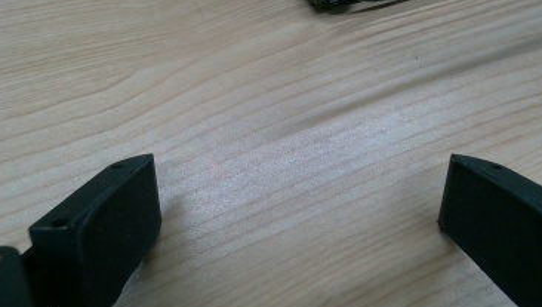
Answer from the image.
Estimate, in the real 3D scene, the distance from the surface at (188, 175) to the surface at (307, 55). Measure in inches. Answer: about 2.7 inches
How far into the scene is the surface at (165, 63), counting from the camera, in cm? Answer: about 12.9 centimeters
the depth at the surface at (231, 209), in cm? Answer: about 10.2 centimeters
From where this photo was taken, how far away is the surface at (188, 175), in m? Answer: about 0.107 meters
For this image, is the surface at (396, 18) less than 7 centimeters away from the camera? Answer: no
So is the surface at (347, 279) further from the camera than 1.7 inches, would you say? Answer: yes
